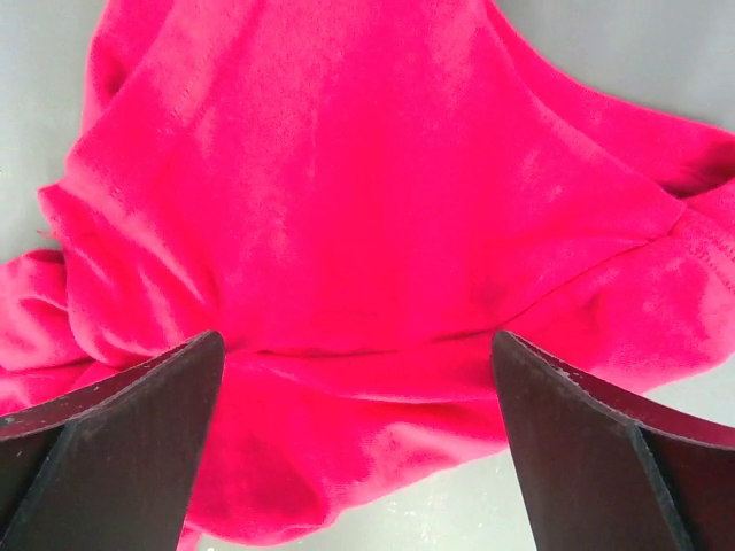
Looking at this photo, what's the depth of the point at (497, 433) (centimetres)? Roughly 15.5cm from the viewpoint.
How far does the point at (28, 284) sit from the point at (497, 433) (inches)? Around 7.1in, point to point.
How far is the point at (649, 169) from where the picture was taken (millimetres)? I'd say 137mm.
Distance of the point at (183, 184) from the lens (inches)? 5.7in, roughly.
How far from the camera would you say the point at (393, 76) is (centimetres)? The depth is 13.2cm.
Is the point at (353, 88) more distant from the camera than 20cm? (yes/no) No.
